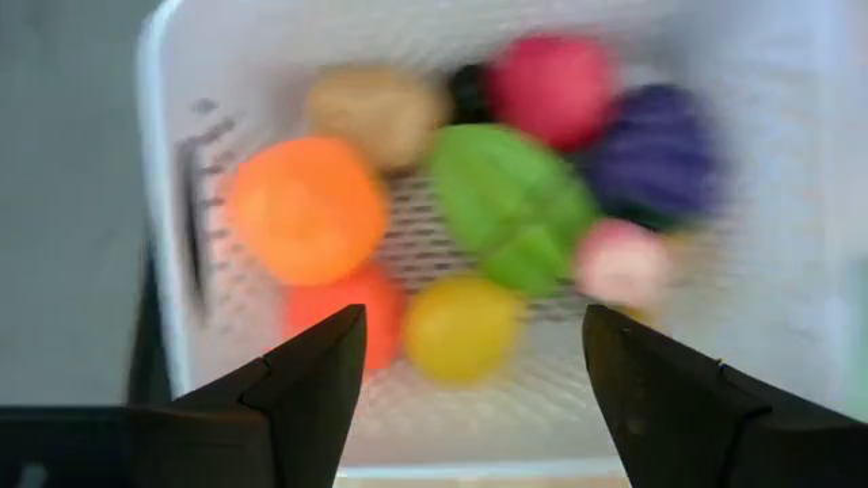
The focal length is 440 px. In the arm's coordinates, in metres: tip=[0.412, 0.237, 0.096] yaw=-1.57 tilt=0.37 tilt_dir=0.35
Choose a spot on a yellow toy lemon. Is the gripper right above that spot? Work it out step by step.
Yellow toy lemon: pixel (465, 316)
Where the gripper would land: (484, 301)
Gap right in the picture ≈ -0.006 m
Gap up in the picture ≈ -0.005 m
Picture right, in the arm's axes = (cos(yaw), sin(yaw)) = (cos(-1.57), sin(-1.57)) = (0.001, -1.000)
Picture up, in the arm's axes = (-sin(yaw), cos(yaw)) = (1.000, 0.001)
Move = gap right × picture right + gap up × picture up = -0.006 × (0.001, -1.000) + (-0.005) × (1.000, 0.001) = (-0.005, 0.006) m
Target = tip + move = (0.412, 0.237) + (-0.005, 0.006) = (0.407, 0.243) m
Distance to move = √((-0.005)² + 0.006²) = 0.008 m
Lined up (within 0.02 m)? 0.008 < 0.02, so yes
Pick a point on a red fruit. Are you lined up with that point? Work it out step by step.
Red fruit: pixel (552, 69)
Where the gripper would land: (484, 301)
Gap right in the picture ≈ 0.025 m
Gap up in the picture ≈ 0.084 m
Picture right, in the arm's axes = (cos(yaw), sin(yaw)) = (cos(-1.57), sin(-1.57)) = (0.001, -1.000)
Picture up, in the arm's axes = (-sin(yaw), cos(yaw)) = (1.000, 0.001)
Move = gap right × picture right + gap up × picture up = 0.025 × (0.001, -1.000) + 0.084 × (1.000, 0.001) = (0.084, -0.025) m
Target = tip + move = (0.412, 0.237) + (0.084, -0.025) = (0.496, 0.212) m
Distance to move = √(0.084² + (-0.025)²) = 0.088 m
Lined up (within 0.02 m)? 0.088 ≥ 0.02, so no
